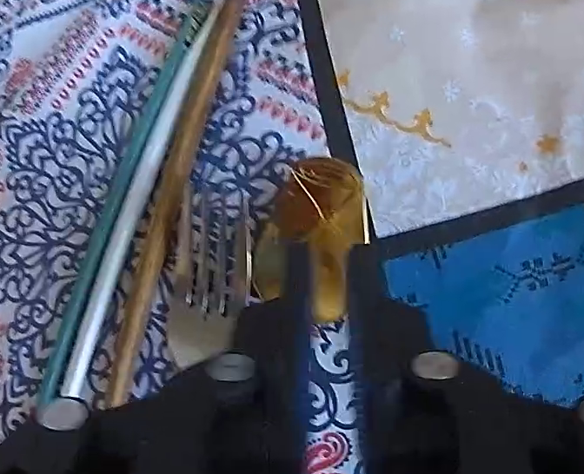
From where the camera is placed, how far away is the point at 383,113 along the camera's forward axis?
15.9 centimetres

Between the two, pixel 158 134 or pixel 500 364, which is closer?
pixel 500 364

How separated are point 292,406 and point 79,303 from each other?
0.368 ft

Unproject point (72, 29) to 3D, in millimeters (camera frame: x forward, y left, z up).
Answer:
(203, 95, 85)

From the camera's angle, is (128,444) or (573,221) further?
(573,221)

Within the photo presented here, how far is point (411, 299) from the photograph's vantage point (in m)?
0.148

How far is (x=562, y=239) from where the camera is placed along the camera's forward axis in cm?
14.1

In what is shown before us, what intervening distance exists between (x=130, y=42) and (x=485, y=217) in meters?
0.147

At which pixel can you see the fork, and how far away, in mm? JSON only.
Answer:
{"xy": [209, 260], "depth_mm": 164}

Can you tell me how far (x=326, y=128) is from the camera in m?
0.163

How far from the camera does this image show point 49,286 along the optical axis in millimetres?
176

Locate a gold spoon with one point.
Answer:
[322, 224]

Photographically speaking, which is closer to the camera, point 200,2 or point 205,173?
point 205,173

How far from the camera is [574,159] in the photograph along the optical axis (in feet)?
0.473

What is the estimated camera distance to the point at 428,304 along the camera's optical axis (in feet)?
0.480

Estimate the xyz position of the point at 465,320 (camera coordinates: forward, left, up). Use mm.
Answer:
(143, -47, -25)

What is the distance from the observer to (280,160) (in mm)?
164

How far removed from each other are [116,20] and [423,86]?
126 millimetres

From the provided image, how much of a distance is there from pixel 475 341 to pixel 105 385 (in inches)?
4.46
